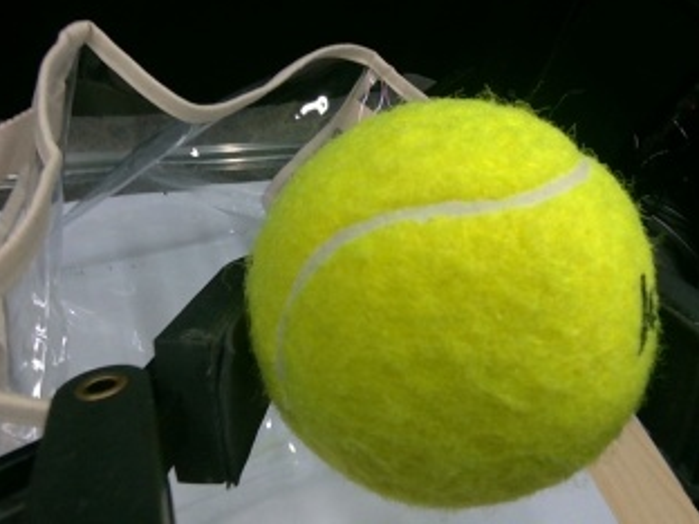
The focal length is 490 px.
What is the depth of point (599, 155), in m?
1.549
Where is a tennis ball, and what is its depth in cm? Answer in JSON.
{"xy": [451, 301], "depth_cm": 5.7}
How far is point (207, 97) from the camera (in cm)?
123.1
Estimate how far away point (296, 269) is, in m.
0.064
